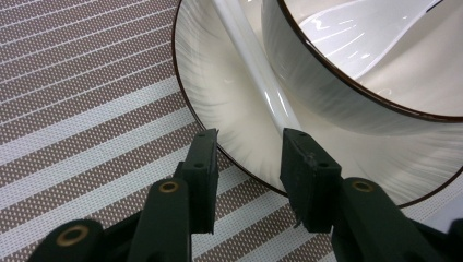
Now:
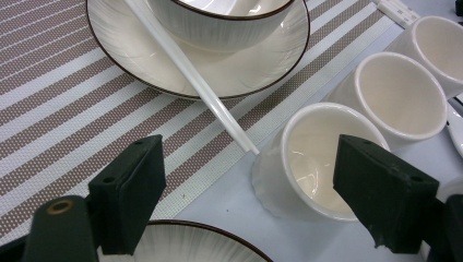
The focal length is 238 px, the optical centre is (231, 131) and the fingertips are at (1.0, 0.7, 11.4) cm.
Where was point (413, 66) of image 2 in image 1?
out of view
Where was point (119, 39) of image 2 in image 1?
[205, 75]
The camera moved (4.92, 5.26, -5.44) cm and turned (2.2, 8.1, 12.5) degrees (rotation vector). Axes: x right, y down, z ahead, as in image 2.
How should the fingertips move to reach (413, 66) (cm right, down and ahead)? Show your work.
In image 1: out of view, so can't triangulate
Depth ≈ 15.9 cm
Right of the camera ≈ 12.3 cm
Down from the camera ≈ -4.4 cm
From the fingertips = (right, down, depth) − fingertips = (12.3, -4.4, 15.9) − (1.0, 0.7, 11.4) = (11.3, -5.1, 4.5) cm
Between the fingers? no
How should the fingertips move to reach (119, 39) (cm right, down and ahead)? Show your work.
In image 1: (205, 75)
Lens distortion: small
With the camera's turn undone = (205, 75) rotated by (-2.2, -8.1, -12.5) degrees = (160, 94)
Shift in y = 94 − 39 = 55 px
Pixels from centre = 94 − 131 = -37 px
Depth = (focal length × move down − pixels from centre × move ahead) / shift = (238 × 5.26 − (-37) × (-5.44)) / 55 = (1251.88 − 201.28) / 55 = 1050.6 / 55 = 19.1 cm
Right of the camera = (x − centre x) × depth / focal length = (119 − 231) × 19.1 / 238 = -9.0 cm
Down from the camera = (y − centre y) × depth / focal length = (39 − 131) × 19.1 / 238 = -7.4 cm
From the fingertips = (right, down, depth) − fingertips = (-9.0, -7.4, 19.1) − (1.0, 0.7, 11.4) = (-10.0, -8.1, 7.7) cm
Between the fingers? no
